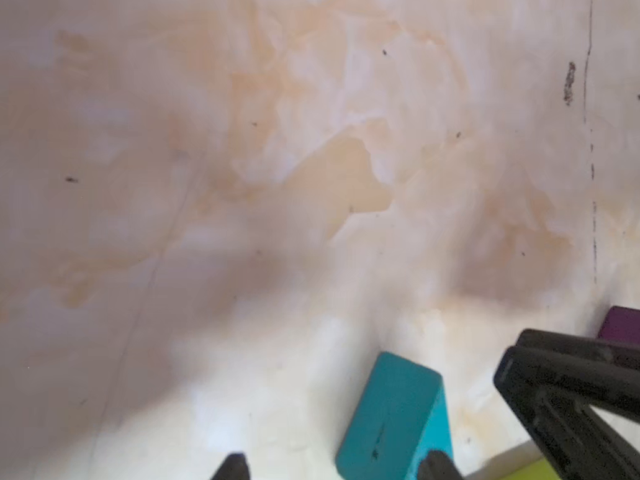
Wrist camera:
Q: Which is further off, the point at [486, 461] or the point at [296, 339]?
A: The point at [486, 461] is deeper.
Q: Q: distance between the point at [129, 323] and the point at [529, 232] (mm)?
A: Best guess: 171 mm.
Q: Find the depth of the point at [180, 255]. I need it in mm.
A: I'd say 112 mm.
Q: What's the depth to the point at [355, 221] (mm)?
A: It's about 141 mm away.
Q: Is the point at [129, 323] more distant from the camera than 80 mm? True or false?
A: true
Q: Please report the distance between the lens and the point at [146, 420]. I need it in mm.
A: Approximately 110 mm.
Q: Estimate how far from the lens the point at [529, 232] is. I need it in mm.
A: Approximately 193 mm.
